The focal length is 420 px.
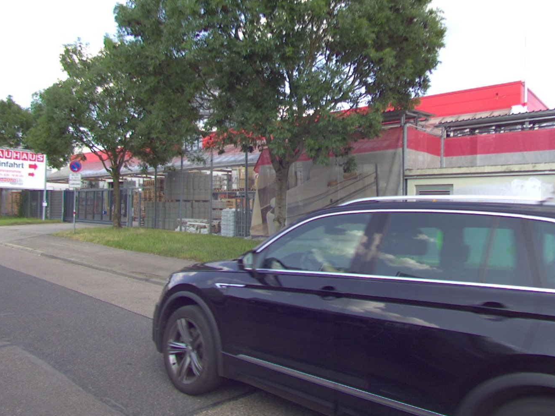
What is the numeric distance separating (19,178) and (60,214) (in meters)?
3.93

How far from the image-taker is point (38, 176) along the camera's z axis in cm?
3348

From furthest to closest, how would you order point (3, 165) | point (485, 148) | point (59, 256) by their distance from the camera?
point (3, 165), point (485, 148), point (59, 256)

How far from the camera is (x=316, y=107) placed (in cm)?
941

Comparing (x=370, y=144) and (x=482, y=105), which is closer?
(x=370, y=144)

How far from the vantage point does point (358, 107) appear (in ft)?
37.4

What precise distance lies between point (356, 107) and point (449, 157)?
603 cm

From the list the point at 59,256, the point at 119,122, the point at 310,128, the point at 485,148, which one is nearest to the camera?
the point at 310,128

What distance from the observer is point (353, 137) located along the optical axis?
999 cm

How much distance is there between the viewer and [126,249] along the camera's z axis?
15.0 metres

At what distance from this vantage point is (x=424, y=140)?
14.6 meters

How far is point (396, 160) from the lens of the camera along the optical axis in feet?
45.0

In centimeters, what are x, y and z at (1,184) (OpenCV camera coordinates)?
(-2050, -175, 3167)

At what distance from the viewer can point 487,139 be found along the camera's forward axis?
14728 millimetres

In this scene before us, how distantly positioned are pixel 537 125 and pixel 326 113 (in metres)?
7.70

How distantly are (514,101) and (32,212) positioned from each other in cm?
3844

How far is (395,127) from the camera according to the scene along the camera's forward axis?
1371cm

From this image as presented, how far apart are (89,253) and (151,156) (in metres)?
10.8

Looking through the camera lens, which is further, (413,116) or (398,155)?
(413,116)

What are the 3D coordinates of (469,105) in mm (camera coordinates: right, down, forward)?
(12138, -6245, 26255)

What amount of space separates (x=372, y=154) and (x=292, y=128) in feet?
16.6

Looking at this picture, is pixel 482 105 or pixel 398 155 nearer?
pixel 398 155

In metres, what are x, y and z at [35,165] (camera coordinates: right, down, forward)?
(-18.96, -3.29, 33.30)
